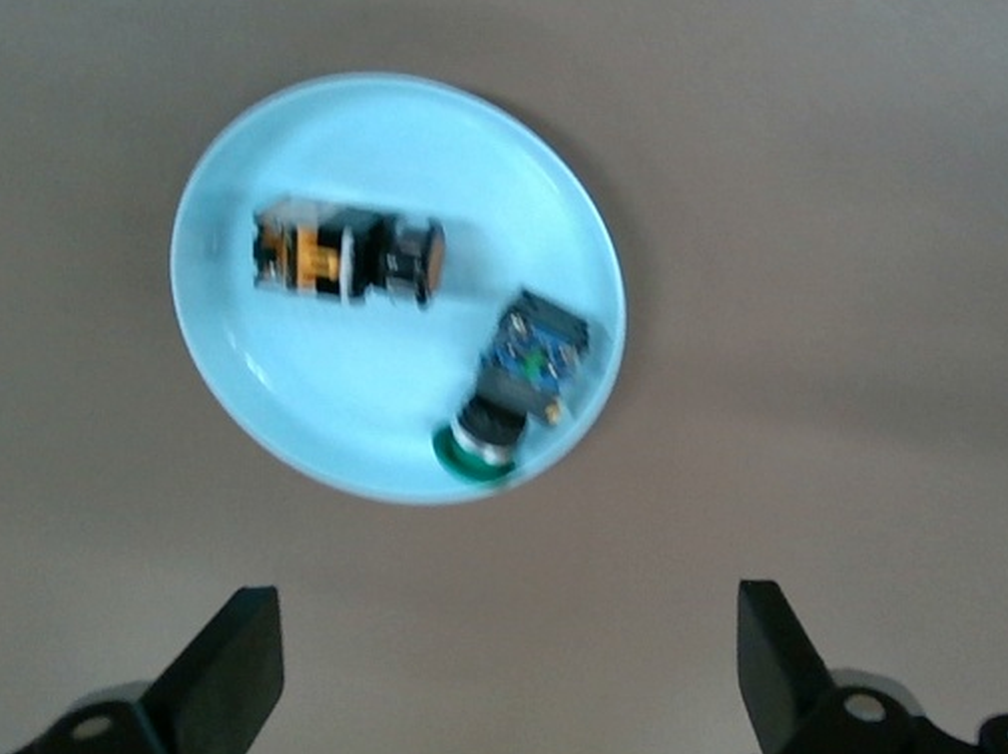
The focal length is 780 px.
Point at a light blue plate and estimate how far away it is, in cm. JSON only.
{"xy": [346, 387], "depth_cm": 34.8}
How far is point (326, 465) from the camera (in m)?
0.35
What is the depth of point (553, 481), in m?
0.36
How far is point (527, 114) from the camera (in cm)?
29.9
